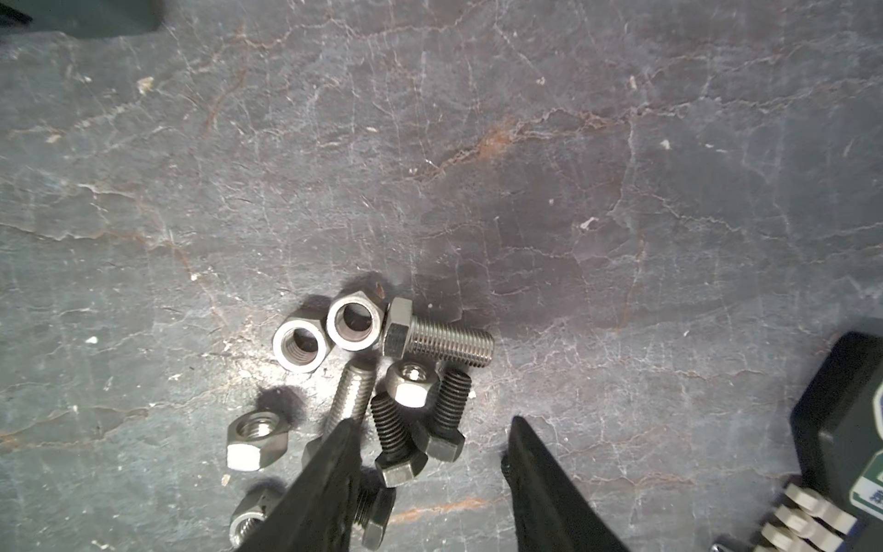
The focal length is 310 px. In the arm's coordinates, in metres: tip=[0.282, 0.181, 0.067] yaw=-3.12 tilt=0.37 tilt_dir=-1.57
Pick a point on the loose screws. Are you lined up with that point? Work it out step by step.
Loose screws: at (439, 342)
Spot straight below the gripper: (429, 381)
Offset right in the image ≈ 0.004 m
Offset up in the image ≈ 0.016 m
Image right, in the arm's axes = (cos(yaw), sin(yaw)) = (cos(-3.12), sin(-3.12)) = (-1.000, -0.022)
Image up, in the arm's axes = (-sin(yaw), cos(yaw)) = (0.022, -1.000)
Move = offset right · image right + offset up · image up = 0.004 · (-1.000, -0.022) + 0.016 · (0.022, -1.000) = (-0.004, -0.016) m
Goal = tip + move = (0.282, 0.181) + (-0.004, -0.016) = (0.278, 0.165) m
Distance to move = √((-0.004)² + (-0.016)²) = 0.016 m
Lined up (within 0.02 m)? 0.016 < 0.02, so yes
